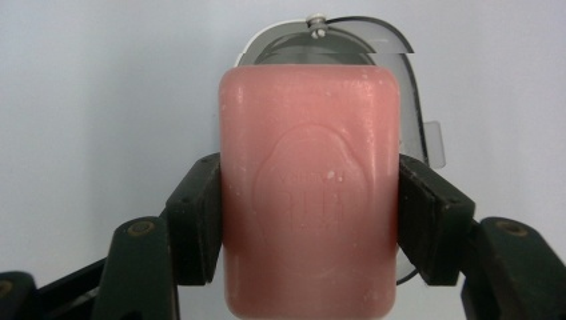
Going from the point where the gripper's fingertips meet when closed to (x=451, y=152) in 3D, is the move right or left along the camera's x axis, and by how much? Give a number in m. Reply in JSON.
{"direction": "right", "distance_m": 0.104}

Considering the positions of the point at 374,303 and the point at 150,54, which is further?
the point at 150,54

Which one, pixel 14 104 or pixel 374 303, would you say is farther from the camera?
pixel 14 104

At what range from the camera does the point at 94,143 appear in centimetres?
16.7

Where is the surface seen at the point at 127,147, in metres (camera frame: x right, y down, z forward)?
(-0.090, -0.008, 0.169)

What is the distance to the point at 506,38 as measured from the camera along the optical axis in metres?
0.201

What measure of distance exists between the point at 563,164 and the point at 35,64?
1.131 feet

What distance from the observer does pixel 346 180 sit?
0.237ft

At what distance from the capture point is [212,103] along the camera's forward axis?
0.176 meters

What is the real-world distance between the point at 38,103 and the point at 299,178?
0.577 ft

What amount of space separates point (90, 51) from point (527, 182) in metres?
0.293

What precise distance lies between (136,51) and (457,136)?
21.1cm

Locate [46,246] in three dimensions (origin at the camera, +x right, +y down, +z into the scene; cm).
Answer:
(-13.2, 4.8, 16.0)

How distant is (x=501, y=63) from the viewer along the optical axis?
0.654ft

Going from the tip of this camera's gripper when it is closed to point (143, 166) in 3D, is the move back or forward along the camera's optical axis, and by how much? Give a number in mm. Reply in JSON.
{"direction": "forward", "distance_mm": 56}

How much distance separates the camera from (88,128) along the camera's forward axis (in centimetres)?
16.7

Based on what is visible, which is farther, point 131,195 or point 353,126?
point 131,195

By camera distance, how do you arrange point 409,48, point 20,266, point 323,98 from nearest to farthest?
point 323,98 < point 20,266 < point 409,48

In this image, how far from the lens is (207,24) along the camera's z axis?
0.179 metres

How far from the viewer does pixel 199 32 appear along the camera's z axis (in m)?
0.178

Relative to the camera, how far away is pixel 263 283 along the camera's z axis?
0.077 meters

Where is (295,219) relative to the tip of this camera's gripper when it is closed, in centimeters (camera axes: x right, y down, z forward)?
(-0.6, 0.6, -4.0)

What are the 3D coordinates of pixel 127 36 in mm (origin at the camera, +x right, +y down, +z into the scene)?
(-93, -75, 173)

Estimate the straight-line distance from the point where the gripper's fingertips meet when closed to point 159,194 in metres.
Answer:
0.099

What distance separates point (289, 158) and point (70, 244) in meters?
0.158

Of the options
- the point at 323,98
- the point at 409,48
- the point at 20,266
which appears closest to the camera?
the point at 323,98

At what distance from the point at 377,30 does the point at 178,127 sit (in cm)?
14.1
